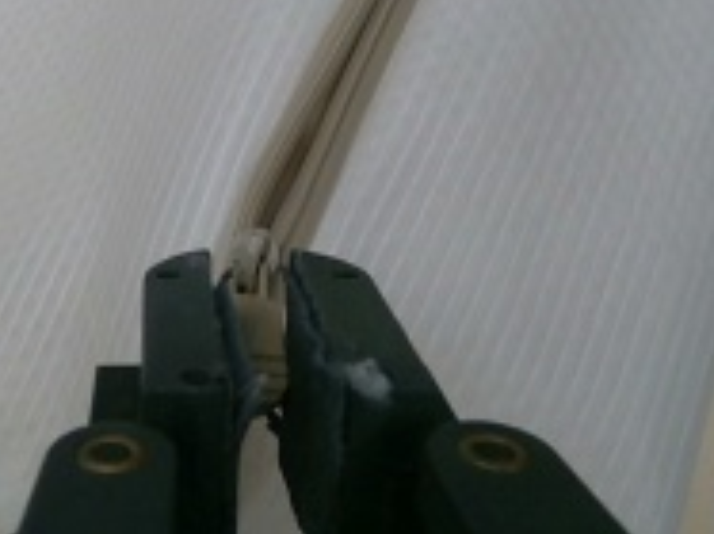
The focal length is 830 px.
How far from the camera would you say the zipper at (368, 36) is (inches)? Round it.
7 in.

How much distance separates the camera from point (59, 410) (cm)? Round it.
14 cm.

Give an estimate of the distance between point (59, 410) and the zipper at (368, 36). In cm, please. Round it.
10 cm.

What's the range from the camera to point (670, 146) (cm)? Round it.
18 cm.

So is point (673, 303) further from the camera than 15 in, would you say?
No.

